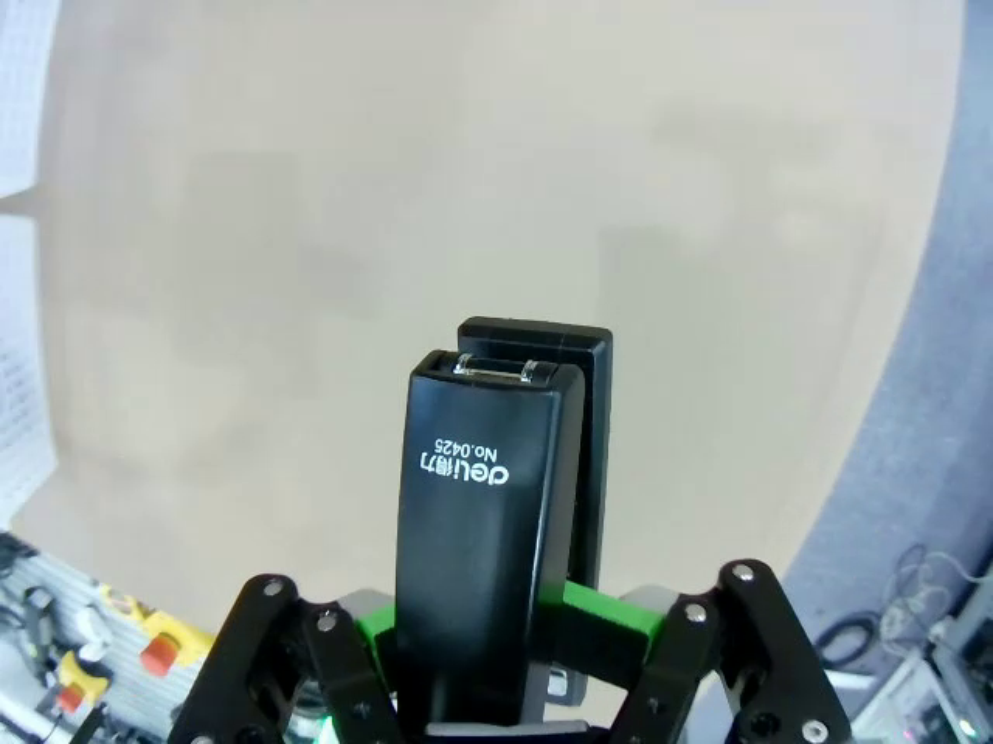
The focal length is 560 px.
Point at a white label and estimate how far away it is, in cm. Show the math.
Location: (460, 461)
Opposite edges: (423, 453), (506, 470)
Apparent span = sqrt((506 - 423)**2 + (470 - 453)**2) = 85 px
Real span ~ 1.5 cm
Distance = focal length * real span / apparent span = 560 * 1.5 / 85 = 9.9 cm
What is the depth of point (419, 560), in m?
0.10
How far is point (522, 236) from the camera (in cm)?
24.9
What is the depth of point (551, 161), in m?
0.23
